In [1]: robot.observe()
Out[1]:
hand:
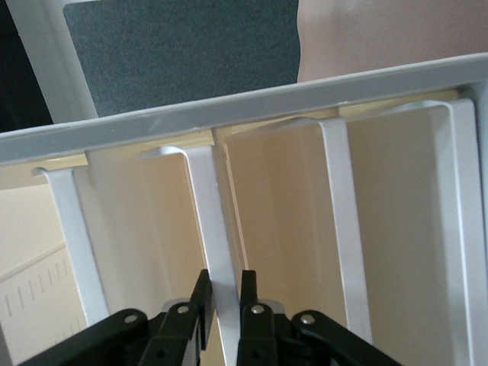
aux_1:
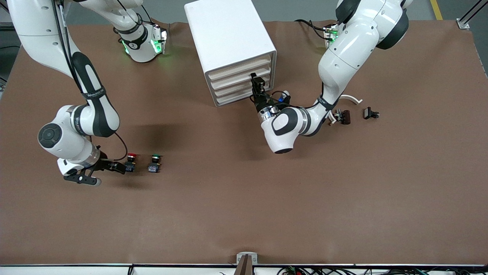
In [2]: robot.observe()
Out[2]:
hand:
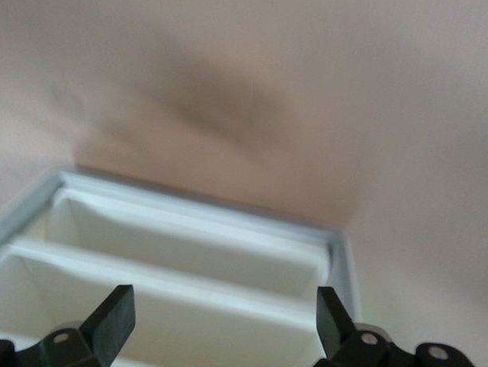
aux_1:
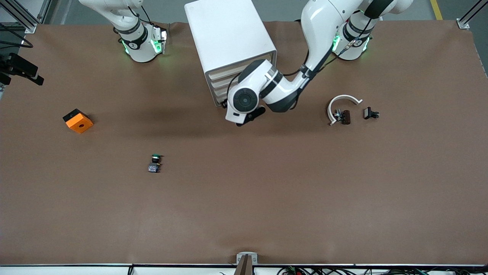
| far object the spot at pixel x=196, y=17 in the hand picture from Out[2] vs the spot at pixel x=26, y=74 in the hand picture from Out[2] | The spot at pixel x=26, y=74 in the hand picture from Out[2] |
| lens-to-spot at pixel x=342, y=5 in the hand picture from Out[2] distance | 180mm |
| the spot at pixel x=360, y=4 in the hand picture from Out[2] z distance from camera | 178mm |
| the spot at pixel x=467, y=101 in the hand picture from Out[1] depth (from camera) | 146mm |
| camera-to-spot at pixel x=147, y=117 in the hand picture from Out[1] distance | 129mm |
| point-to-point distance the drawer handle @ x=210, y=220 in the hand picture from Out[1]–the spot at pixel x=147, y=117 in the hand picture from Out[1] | 55mm |
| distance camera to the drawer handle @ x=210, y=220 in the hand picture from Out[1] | 144mm |
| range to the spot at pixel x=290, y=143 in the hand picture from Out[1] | 206mm |
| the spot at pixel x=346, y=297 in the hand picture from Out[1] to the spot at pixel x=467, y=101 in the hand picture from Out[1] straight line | 117mm |
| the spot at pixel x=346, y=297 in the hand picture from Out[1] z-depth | 158mm |
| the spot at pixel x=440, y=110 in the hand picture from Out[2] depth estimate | 208mm |
